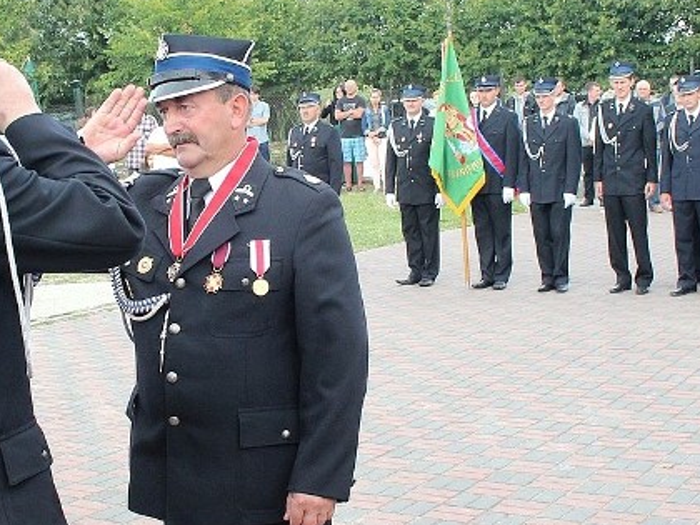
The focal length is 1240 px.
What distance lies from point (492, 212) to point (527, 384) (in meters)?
4.97

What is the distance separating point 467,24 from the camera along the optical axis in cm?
2990

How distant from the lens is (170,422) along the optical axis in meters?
3.22

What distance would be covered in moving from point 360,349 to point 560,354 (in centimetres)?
628

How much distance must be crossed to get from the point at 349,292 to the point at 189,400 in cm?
50

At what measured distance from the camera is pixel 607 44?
89.7ft

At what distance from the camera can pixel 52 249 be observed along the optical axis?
2.24 meters

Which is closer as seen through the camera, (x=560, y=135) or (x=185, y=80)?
(x=185, y=80)

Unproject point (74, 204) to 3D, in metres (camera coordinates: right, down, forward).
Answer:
(-0.50, -0.11, 2.24)

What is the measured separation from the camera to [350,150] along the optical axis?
24.1m

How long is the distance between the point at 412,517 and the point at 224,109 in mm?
2899

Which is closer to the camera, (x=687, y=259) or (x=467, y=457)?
(x=467, y=457)

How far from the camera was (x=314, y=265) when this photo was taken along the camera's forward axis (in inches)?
125

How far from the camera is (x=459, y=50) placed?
1183 inches

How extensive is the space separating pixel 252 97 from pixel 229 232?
50cm

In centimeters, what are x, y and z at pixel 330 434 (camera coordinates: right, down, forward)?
(-5, 43, 311)

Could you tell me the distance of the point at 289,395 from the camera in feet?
10.6

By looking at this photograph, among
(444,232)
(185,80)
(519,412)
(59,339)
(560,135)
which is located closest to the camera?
(185,80)

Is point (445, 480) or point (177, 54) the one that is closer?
point (177, 54)

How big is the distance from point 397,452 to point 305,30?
28.2m

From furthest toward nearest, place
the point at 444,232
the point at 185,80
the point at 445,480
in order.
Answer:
the point at 444,232, the point at 445,480, the point at 185,80

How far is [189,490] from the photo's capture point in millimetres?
3161

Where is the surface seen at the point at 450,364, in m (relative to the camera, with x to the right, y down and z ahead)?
(0.73, 0.73, 9.03)
